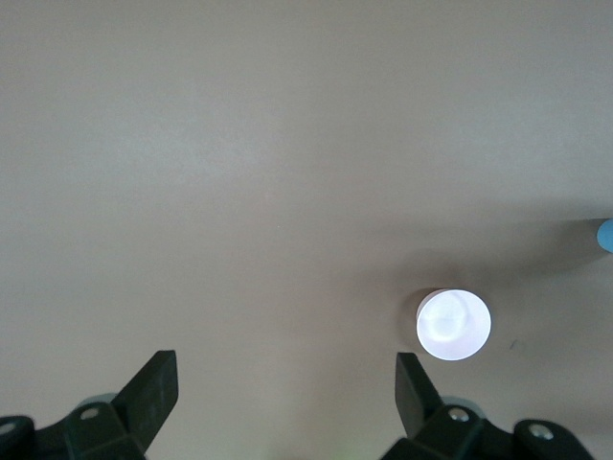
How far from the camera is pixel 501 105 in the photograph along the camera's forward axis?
58.2 cm

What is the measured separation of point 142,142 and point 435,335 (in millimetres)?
575

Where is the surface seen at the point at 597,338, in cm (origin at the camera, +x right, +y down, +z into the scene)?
(49.6, 18.0, 63.4)

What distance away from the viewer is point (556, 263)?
0.617 m

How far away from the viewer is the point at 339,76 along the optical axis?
57.8cm

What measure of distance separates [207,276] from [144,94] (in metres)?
0.308

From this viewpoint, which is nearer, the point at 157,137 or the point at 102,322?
the point at 157,137

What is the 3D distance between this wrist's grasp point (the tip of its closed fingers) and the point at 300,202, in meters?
0.456

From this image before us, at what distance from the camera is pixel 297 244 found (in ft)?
2.021

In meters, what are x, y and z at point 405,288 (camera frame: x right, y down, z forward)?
(0.162, 0.092, 0.625)

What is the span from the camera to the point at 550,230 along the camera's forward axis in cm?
60.9

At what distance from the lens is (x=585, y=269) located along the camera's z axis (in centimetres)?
61.8

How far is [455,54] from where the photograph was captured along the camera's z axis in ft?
1.876

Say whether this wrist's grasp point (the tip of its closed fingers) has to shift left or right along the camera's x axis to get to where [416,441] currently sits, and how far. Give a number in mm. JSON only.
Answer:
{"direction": "right", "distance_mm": 36}

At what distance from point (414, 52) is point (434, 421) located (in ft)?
1.934

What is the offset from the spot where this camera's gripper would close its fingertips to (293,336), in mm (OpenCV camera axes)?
(-17, 114, 474)

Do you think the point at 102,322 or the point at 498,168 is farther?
the point at 102,322

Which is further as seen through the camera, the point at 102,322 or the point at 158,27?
the point at 102,322

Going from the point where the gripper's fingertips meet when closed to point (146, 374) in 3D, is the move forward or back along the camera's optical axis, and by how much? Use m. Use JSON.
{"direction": "back", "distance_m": 0.036}

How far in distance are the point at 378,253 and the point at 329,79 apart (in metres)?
0.290

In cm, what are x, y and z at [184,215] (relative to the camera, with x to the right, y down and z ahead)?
(-20.6, -3.1, 61.0)

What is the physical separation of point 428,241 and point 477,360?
9.05 inches

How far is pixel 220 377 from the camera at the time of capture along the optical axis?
64.9 centimetres

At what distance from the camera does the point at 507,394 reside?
65.0 centimetres

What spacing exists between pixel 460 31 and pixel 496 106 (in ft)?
0.424
